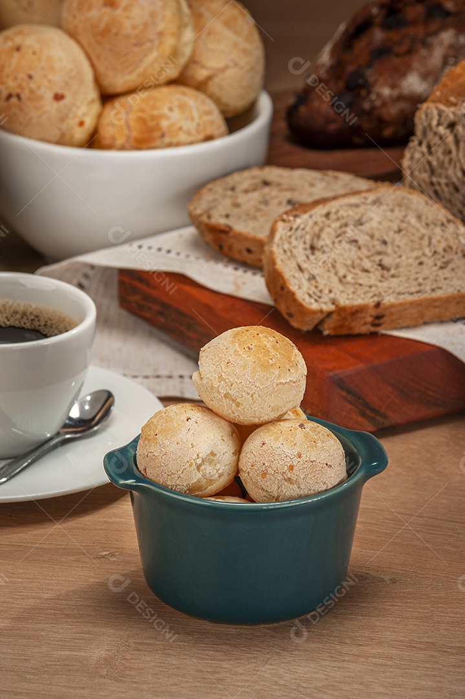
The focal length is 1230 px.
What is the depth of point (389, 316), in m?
0.65
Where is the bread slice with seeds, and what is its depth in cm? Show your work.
Position in the image: (367, 263)
Edges: (264, 268), (464, 257)
Apparent size = √((464 − 264)² + (268 − 257)²) = 200 px
Physical size ≈ 11.1 cm
Depth = focal length × physical size / apparent size = 1230 × 11.1 / 200 = 68.3 cm
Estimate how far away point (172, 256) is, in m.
0.73
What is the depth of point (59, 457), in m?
0.58
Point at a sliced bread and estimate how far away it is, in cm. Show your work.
Position in the image: (260, 204)
Edges: (196, 228), (371, 180)
Apparent size = √((371 − 196)² + (228 − 180)²) = 181 px
Physical size ≈ 11.1 cm
Depth = focal length × physical size / apparent size = 1230 × 11.1 / 181 = 75.4 cm
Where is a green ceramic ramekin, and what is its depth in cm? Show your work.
Position in the image: (246, 542)
Edges: (140, 552), (353, 529)
Apparent size = √((353 − 140)² + (552 − 529)²) = 214 px
Physical size ≈ 8.6 cm
Depth = focal length × physical size / apparent size = 1230 × 8.6 / 214 = 49.4 cm
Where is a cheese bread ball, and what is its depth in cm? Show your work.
Position in the image: (159, 120)
Edges: (97, 125), (220, 114)
Apparent size = √((220 − 97)² + (125 − 114)²) = 123 px
Physical size ≈ 7.4 cm
Depth = focal length × physical size / apparent size = 1230 × 7.4 / 123 = 74.0 cm
